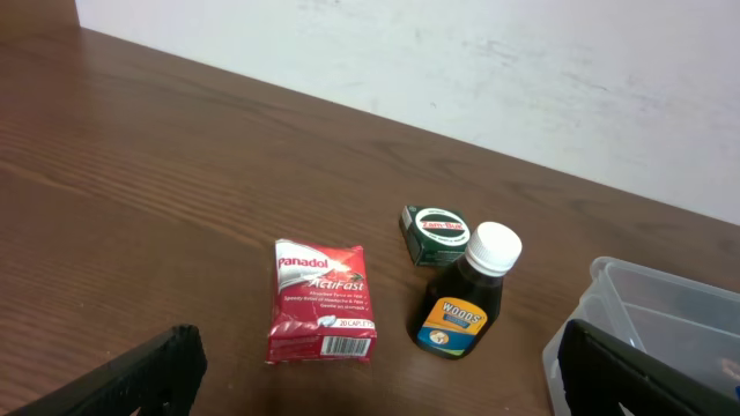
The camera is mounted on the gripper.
[request] The container at x=668, y=313 — left of the gripper or not?
[reply] No.
[request] The small green box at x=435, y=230 — left of the gripper or not?
[reply] No.
[request] The red Panadol pack — left of the gripper or not?
[reply] Yes.
[request] How far past the fingertips, in the pointing direction, is the red Panadol pack? Round it.
[reply] About 11 cm.
[request] Forward gap along the approach axis between gripper tips and the container at x=668, y=313? Round it.
[reply] About 13 cm.
[request] distance camera the small green box
Round it.
[reply] About 36 cm.
